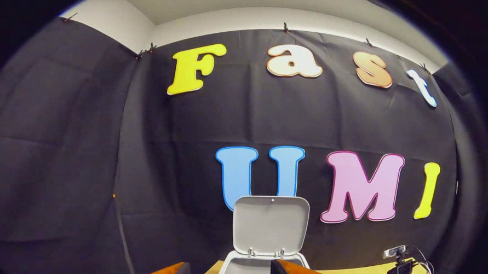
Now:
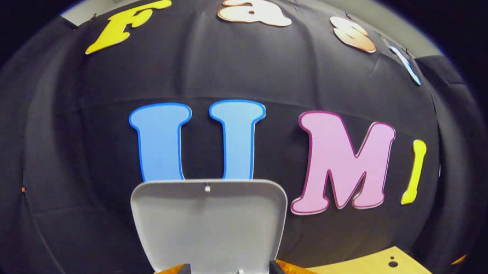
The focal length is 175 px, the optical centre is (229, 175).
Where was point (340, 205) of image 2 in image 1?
[357, 217]
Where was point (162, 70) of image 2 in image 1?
[236, 121]
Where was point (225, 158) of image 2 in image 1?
[279, 184]
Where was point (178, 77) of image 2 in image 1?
[248, 128]
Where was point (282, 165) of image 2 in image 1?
[316, 187]
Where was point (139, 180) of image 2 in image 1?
[220, 196]
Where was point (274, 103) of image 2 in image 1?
[310, 146]
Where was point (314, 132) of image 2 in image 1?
[337, 167]
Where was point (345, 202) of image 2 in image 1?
[361, 215]
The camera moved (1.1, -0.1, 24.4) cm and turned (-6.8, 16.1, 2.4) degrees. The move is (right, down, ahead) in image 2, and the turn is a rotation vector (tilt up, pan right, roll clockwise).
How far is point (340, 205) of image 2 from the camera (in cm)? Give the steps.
Same point in image 1: (357, 217)
Lens distortion: too large to triangulate
Depth by eye ≈ 44.8 cm
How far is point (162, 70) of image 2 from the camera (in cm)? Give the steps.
Same point in image 1: (236, 121)
Lens distortion: too large to triangulate
Depth by eye ≈ 34.8 cm
